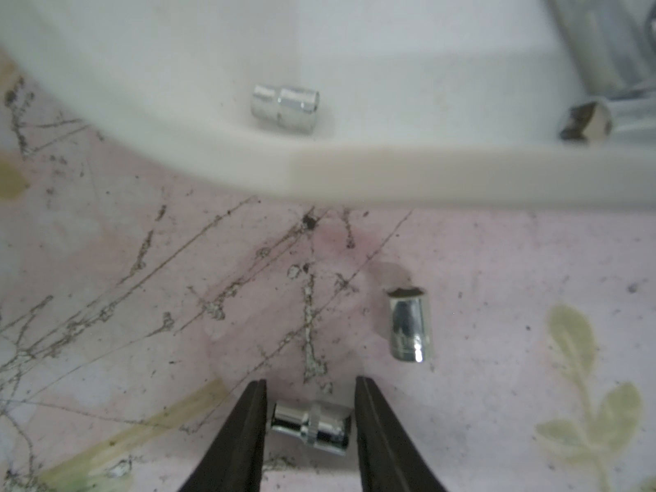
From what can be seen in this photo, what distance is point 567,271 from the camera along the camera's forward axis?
0.10 m

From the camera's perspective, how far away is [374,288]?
95mm

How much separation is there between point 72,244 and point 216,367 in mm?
66

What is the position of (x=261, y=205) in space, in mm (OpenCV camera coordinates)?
(-23, -13, 92)

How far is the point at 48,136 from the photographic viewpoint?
8.9 cm

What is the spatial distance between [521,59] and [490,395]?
0.330 feet

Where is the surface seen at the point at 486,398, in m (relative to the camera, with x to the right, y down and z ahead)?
(0.054, 0.049, 0.099)

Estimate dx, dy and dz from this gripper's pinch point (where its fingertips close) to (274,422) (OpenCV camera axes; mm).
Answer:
(-13, 9, 0)

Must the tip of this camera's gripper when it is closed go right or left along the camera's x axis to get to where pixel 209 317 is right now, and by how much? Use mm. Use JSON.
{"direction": "left", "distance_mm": 36}

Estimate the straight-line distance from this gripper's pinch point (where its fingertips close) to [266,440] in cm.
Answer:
2.4

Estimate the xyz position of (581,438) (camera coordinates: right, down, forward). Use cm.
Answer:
(8.6, 6.1, 10.1)

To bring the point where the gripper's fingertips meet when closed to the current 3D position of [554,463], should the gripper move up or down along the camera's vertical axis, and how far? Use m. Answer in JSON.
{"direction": "down", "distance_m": 0.021}

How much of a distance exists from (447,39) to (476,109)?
0.069 ft

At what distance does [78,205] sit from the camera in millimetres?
91

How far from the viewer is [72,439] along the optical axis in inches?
3.90

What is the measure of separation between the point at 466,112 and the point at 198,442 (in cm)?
13.8

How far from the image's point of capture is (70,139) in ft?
0.29

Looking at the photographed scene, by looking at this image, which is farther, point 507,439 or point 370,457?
point 507,439

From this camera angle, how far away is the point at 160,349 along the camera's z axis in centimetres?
9.6

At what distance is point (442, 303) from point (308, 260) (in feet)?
0.15

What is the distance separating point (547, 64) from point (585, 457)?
121 mm

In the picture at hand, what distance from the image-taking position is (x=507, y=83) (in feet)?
0.28

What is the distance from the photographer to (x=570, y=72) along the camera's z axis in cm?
8.5
